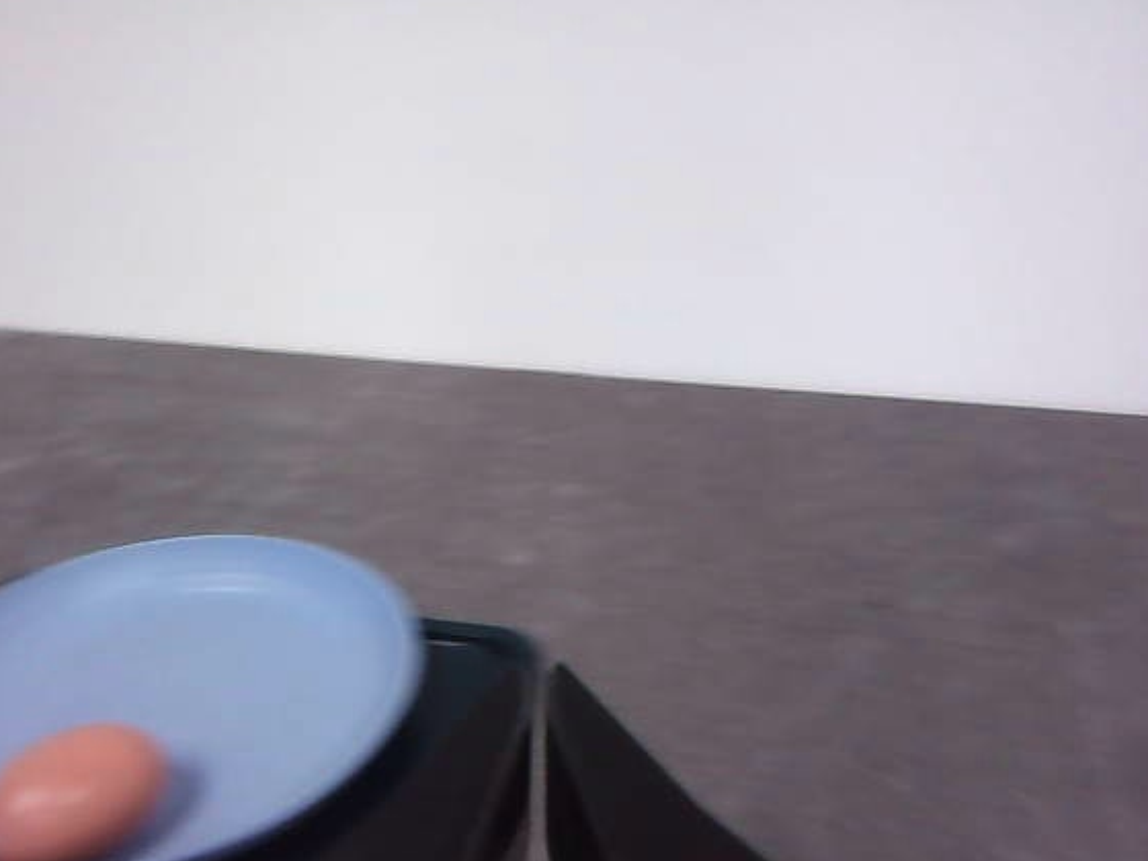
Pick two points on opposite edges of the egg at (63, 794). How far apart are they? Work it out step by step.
Real span ≈ 4.3 cm
Edges: (28, 748), (107, 853)
Apparent span = √((107 - 28)² + (853 - 748)²) = 131 px
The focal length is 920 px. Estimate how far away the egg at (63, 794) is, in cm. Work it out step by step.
Distance = focal length · real span / apparent span = 920 · 4.3 / 131 = 30.2 cm
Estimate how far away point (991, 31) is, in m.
0.601
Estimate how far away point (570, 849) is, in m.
0.092
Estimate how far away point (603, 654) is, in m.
0.433
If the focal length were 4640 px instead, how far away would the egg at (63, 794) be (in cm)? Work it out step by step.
Distance = focal length · real span / apparent span = 4640 · 4.3 / 131 = 152.3 cm
